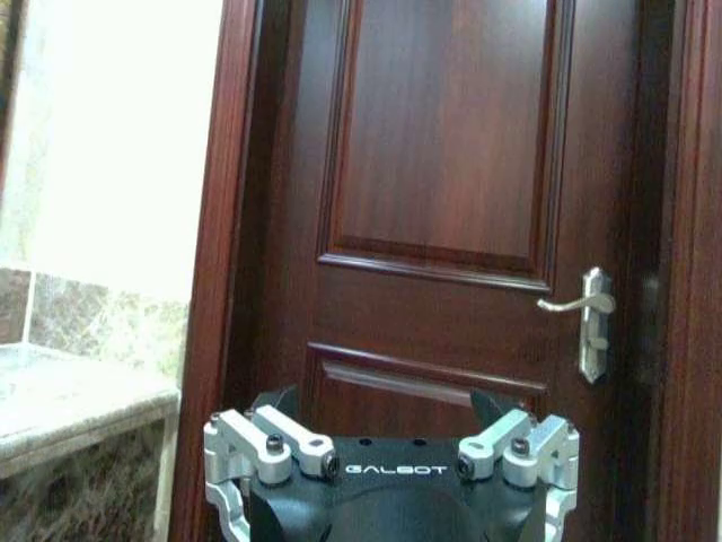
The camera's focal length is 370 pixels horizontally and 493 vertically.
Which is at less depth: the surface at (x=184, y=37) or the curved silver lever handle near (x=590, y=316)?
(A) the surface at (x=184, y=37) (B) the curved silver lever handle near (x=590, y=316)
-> (B)
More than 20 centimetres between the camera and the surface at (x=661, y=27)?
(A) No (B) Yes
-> (B)
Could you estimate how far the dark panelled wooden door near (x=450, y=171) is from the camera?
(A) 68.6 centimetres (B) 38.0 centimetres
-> (A)
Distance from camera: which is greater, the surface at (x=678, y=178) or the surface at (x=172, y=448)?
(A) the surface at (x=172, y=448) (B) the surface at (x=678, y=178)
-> (A)
